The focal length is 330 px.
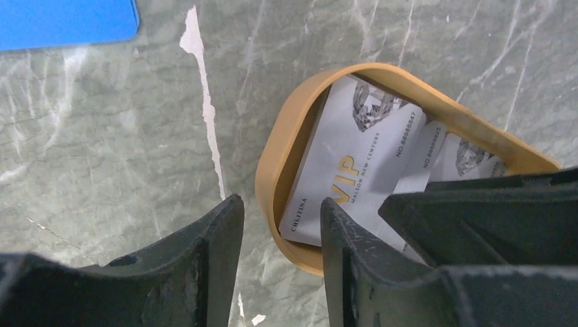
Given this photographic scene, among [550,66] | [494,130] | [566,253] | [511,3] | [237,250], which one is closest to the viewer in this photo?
[566,253]

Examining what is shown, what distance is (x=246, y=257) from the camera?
0.623 ft

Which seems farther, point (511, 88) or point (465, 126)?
point (511, 88)

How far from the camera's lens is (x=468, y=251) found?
0.130 meters

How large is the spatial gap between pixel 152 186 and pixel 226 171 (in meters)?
0.038

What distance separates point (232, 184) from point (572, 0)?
25.9 centimetres

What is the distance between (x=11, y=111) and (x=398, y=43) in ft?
0.638

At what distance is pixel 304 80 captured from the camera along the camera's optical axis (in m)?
0.162

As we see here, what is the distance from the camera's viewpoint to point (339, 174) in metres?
0.166

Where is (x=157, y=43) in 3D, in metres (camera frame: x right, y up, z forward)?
(-0.061, 0.056, 0.154)

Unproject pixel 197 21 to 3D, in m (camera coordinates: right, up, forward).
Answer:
(-0.043, 0.067, 0.156)

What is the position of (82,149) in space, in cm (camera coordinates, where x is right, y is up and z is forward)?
(-9.6, 0.7, 15.4)

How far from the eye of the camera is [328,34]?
17.6cm

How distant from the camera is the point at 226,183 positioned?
177 millimetres

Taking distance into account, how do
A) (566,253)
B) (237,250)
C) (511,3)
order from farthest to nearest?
(511,3), (237,250), (566,253)

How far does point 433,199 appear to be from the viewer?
0.454 feet

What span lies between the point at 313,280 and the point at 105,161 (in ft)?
0.446

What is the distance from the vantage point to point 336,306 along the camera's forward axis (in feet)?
0.360

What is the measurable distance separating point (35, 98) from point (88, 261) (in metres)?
0.081

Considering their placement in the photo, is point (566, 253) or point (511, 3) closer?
point (566, 253)

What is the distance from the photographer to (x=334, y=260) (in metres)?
0.117

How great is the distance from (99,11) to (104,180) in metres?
0.076

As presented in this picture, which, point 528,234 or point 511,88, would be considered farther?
point 511,88
